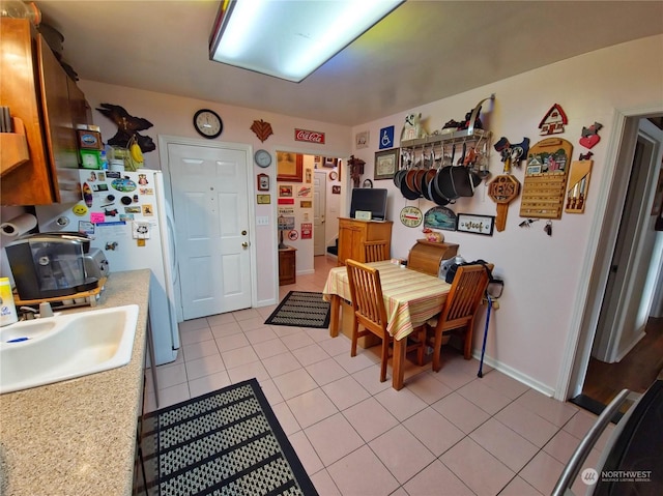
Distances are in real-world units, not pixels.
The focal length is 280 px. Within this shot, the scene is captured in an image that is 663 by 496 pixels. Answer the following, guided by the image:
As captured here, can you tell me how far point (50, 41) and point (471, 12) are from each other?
2361mm

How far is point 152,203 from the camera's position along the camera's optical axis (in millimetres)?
2188

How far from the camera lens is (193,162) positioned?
9.73 feet

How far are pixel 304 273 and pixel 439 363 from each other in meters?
3.19

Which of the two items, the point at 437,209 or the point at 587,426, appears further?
the point at 437,209

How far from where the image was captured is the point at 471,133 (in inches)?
89.0

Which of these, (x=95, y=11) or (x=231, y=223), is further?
(x=231, y=223)

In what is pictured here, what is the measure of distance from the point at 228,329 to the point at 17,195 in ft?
7.03

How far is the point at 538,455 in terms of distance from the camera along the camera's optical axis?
1623mm

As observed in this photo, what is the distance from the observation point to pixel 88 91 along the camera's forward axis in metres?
2.41

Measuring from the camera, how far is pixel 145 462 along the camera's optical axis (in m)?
1.11

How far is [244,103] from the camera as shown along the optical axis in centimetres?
292

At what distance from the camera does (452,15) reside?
1436mm

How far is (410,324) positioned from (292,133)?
2673 millimetres

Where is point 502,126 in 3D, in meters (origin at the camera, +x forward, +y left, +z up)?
(2.26, -1.41, 1.00)

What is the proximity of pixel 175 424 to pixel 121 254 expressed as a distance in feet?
4.24

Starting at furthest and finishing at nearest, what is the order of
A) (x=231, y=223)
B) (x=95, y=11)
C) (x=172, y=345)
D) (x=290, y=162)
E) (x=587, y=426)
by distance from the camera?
1. (x=290, y=162)
2. (x=231, y=223)
3. (x=172, y=345)
4. (x=587, y=426)
5. (x=95, y=11)

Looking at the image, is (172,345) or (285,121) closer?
(172,345)

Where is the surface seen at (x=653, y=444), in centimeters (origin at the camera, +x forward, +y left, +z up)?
(74, -86, -53)

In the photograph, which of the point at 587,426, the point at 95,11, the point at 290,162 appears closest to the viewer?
the point at 95,11

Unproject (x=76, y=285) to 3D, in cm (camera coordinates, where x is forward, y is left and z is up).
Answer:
(146, 136, -20)

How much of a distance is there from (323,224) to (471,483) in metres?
5.19

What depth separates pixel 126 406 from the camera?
2.64 feet
